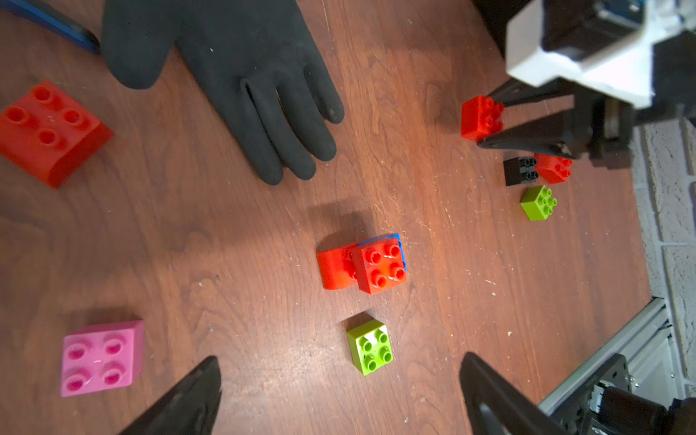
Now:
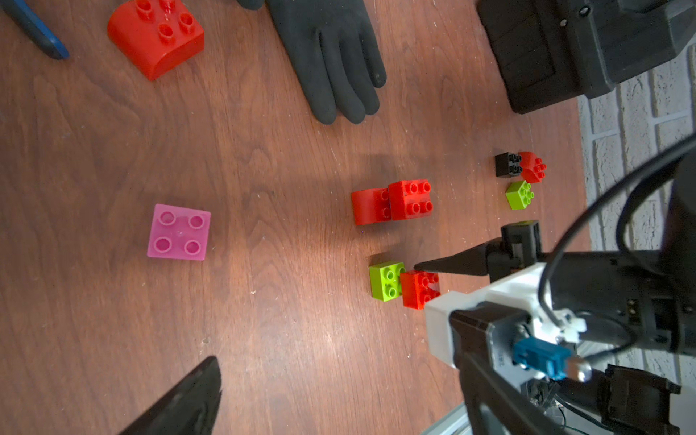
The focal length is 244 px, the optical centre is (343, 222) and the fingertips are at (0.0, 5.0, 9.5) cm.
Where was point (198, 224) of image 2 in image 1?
[117, 348]
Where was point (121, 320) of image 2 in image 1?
out of view
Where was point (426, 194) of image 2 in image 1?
[393, 260]
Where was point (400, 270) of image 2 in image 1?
[381, 337]
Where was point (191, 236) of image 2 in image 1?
[111, 362]
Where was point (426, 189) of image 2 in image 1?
[393, 253]
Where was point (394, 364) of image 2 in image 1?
[388, 433]
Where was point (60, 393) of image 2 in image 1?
out of view
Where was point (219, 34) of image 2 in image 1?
[132, 111]
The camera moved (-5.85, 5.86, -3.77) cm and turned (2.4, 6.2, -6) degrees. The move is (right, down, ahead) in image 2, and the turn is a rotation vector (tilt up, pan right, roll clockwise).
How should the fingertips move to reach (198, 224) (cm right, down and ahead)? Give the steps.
In image 1: (117, 348)
Lens distortion: small
Without the rotation = (117, 348) rotated by (-2.4, -6.2, 6) degrees = (41, 348)
Parallax in x = 41 − 198 = -157 px
Pixels from centre = 41 − 343 = -302 px
Depth = (focal length × move right − pixels from centre × move ahead) / parallax = (244 × (-5.85) − (-302) × (-3.77)) / (-157) = (-1427.4 − 1138.54) / (-157) = -2565.94 / (-157) = 16.3 cm
Right of the camera = (x − centre x) × depth / focal length = (198 − 343) × 16.3 / 244 = -9.7 cm
Down from the camera = (y − centre y) × depth / focal length = (224 − 222) × 16.3 / 244 = 0.1 cm
From the fingertips = (right, down, depth) − fingertips = (-9.7, 0.1, 16.3) − (0.0, 5.0, 9.5) = (-9.7, -4.9, 6.8) cm
Between the fingers? no
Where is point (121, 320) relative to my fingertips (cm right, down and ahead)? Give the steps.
In image 1: out of view, so can't triangulate
Depth ≈ 16.0 cm
Right of the camera ≈ -14.5 cm
Down from the camera ≈ 6.0 cm
From the fingertips = (right, down, depth) − fingertips = (-14.5, 6.0, 16.0) − (0.0, 5.0, 9.5) = (-14.5, 1.0, 6.5) cm
Between the fingers? no
